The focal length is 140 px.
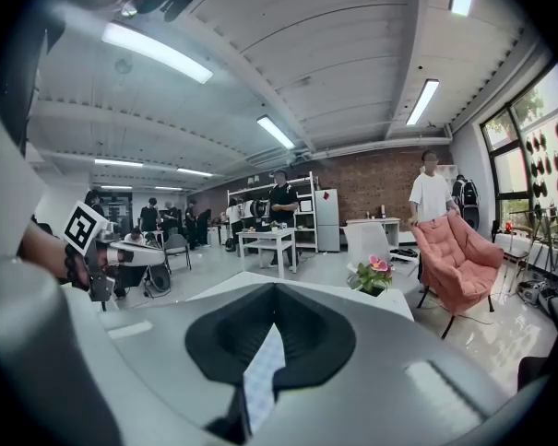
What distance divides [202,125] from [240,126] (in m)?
0.779

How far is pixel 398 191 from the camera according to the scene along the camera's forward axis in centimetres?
279.8

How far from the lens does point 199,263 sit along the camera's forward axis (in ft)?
10.007

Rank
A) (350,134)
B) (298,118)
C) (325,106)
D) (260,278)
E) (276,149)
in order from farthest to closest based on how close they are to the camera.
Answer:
(276,149) → (350,134) → (298,118) → (325,106) → (260,278)

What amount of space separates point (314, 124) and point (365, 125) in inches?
45.09

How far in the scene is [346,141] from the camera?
3.214 m

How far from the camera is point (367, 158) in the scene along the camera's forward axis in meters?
3.075

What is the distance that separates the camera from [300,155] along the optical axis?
11.642 ft

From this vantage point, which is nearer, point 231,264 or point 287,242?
point 287,242

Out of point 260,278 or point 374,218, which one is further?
point 374,218

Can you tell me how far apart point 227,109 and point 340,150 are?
2765 mm

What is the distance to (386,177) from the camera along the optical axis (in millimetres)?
2903

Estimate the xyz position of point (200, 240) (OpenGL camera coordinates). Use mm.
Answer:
(-2899, -691, -4731)

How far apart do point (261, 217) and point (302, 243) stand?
201.6 cm

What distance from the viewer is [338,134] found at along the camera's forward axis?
2.866m

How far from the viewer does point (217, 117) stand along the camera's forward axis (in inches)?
80.42

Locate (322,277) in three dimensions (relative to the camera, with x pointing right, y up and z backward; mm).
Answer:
(683, -872, -2079)
